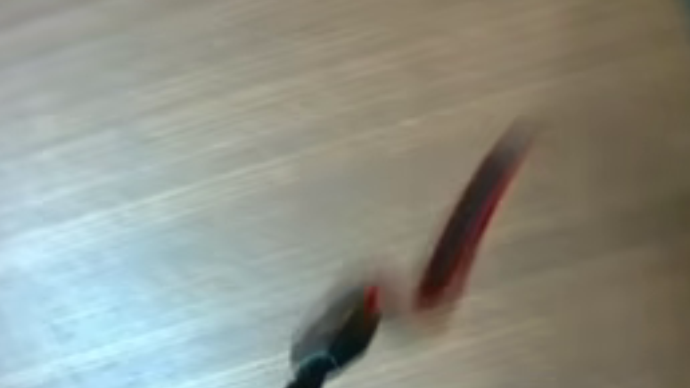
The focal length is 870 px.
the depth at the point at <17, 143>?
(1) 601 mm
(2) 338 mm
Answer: (2) 338 mm
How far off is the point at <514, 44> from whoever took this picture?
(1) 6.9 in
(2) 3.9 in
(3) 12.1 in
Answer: (3) 12.1 in
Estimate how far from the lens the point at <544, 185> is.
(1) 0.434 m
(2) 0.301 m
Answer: (2) 0.301 m
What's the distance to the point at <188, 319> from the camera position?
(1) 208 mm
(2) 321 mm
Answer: (2) 321 mm
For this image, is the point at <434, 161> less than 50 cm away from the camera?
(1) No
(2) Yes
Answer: (2) Yes
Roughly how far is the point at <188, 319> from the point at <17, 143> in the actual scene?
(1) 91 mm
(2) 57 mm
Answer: (1) 91 mm
